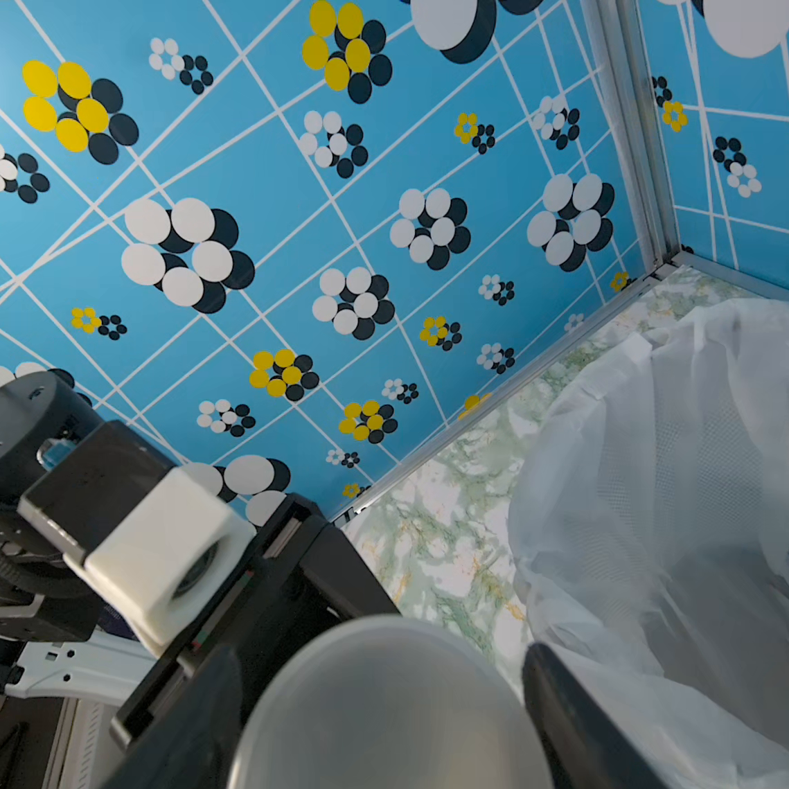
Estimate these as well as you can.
Operator: how much do we shift the wrist sideways to center the fingers on the white plastic bag @ (x=760, y=506)
Round it. Spell it out.
Robot: Right: twelve inches
Operator: distance from camera to the white plastic bag @ (x=760, y=506)? Round it. Spell it out.
Robot: Fourteen inches
